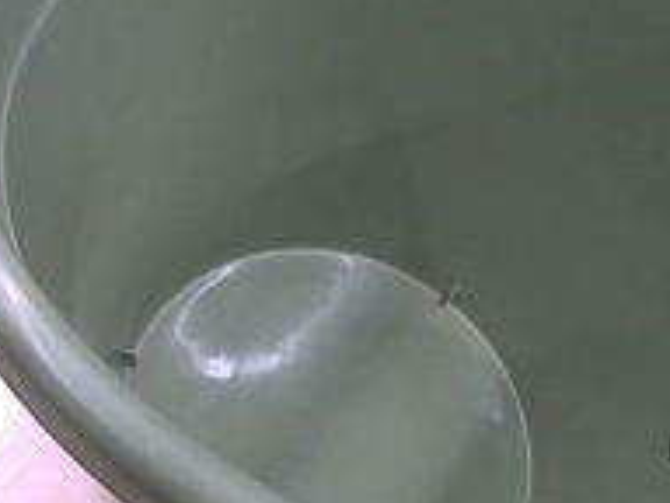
Seen from the camera, the bucket at x=410, y=176 lies at a depth of 241 mm.
Measured from the camera, point x=106, y=22 is 182 mm away.
The depth of point x=340, y=82 is 228 mm.
Point x=535, y=347 appears at a camera distance of 236 mm.
